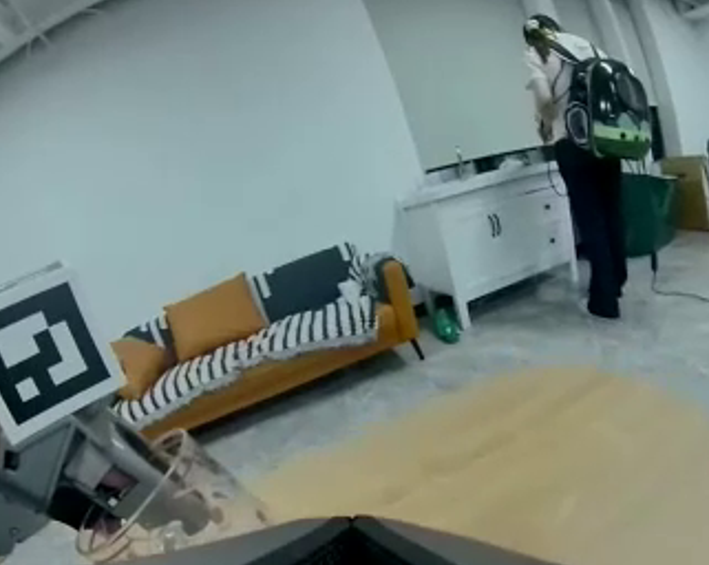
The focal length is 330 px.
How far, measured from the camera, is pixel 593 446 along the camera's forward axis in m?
0.331

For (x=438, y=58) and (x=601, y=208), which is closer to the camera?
(x=601, y=208)

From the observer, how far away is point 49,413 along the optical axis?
0.106 metres

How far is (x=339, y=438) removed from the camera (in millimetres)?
1238

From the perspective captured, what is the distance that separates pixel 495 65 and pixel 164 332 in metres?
3.116

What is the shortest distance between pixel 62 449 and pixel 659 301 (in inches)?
86.71

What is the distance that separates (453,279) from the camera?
1.831 metres

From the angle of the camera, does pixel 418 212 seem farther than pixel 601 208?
Yes

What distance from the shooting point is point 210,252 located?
6.419 feet

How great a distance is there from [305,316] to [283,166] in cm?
95.0

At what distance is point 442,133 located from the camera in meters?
2.394

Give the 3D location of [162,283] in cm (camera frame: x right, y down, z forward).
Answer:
(-117.0, -2.9, 189.7)

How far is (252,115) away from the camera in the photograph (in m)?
1.936

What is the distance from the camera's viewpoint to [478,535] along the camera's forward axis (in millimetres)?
276

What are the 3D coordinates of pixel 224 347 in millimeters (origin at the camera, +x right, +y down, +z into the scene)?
(-685, 324, 1654)

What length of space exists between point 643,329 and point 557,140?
1003 millimetres

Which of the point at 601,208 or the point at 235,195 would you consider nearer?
the point at 601,208

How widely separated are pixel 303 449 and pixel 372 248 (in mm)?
1357

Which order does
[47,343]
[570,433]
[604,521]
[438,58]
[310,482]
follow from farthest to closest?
1. [438,58]
2. [310,482]
3. [570,433]
4. [604,521]
5. [47,343]

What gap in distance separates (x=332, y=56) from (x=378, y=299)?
159.7 centimetres

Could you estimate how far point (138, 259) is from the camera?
72.73 inches

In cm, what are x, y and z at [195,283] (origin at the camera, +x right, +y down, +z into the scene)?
(-96.9, -1.8, 194.7)

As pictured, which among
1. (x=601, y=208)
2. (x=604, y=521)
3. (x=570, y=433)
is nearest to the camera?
(x=604, y=521)
